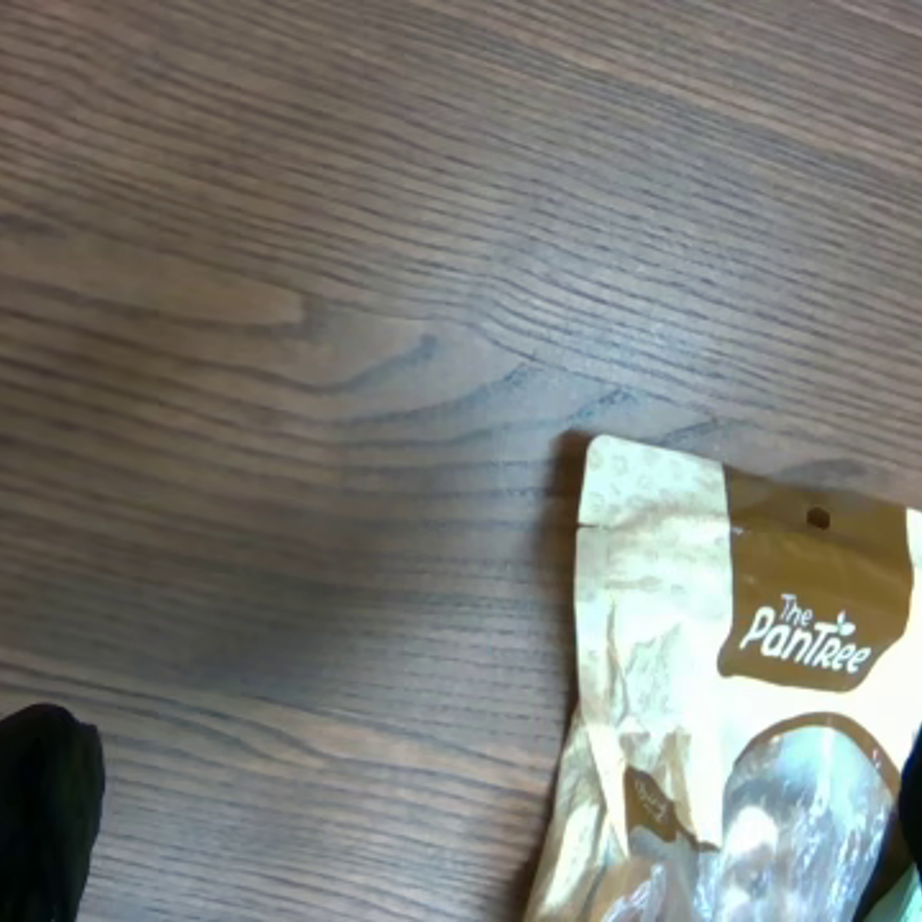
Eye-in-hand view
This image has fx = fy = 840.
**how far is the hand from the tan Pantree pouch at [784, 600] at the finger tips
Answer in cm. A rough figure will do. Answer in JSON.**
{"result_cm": 16}

